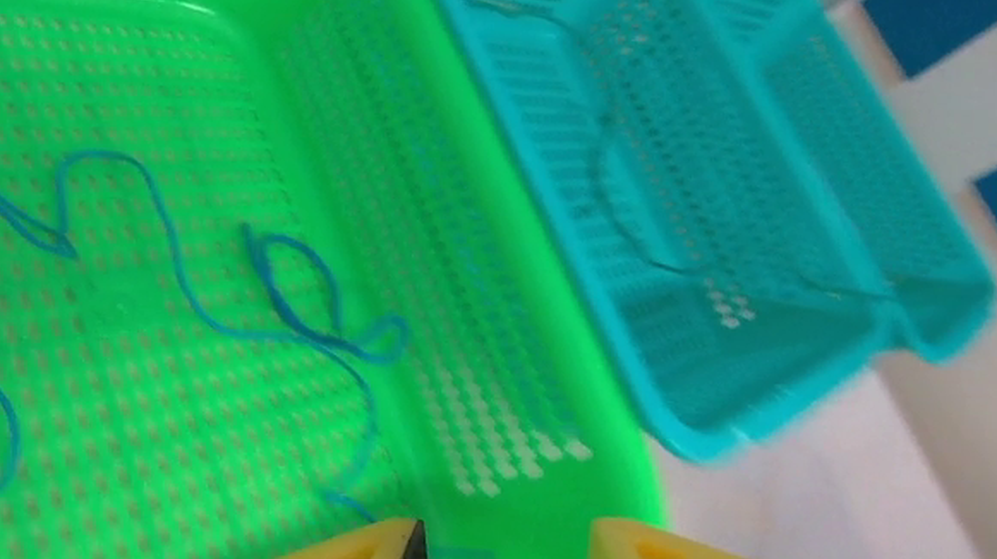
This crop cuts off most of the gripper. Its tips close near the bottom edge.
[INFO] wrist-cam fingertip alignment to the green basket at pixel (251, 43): Left by 0.125 metres, up by 0.043 metres.
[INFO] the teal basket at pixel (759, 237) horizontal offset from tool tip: Right by 0.173 metres.
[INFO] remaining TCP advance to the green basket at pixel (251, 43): 0.286 metres.
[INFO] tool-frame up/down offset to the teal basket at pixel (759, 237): Down by 0.086 metres.
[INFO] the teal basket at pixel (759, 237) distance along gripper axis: 0.359 metres.
